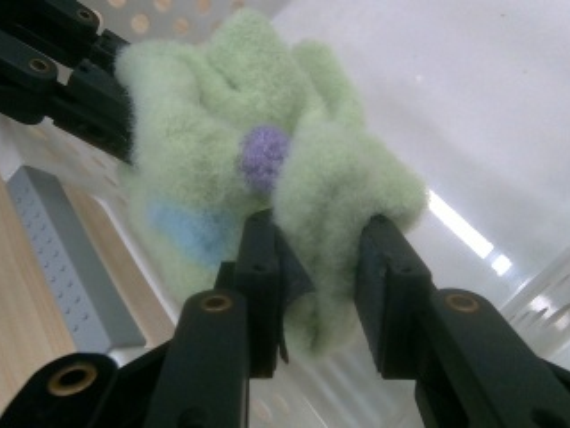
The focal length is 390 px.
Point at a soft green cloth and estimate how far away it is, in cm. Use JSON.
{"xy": [239, 84], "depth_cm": 10.7}
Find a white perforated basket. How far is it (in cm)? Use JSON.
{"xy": [506, 84], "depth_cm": 16.8}
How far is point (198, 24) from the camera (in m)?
0.210
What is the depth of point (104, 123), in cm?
10.6
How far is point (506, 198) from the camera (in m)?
0.155
